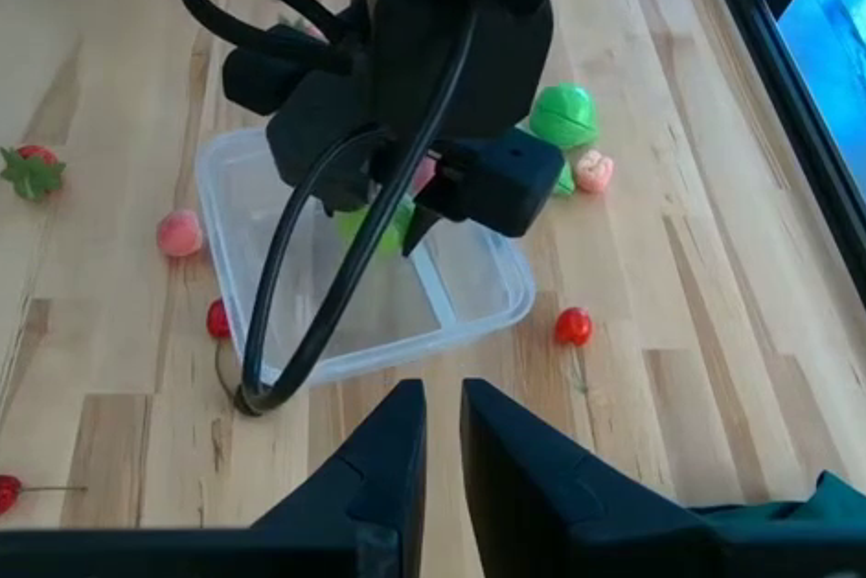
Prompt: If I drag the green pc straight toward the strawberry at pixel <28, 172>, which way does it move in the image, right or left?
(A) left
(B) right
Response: A

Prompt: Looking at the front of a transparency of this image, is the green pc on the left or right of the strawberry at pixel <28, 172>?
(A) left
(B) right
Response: B

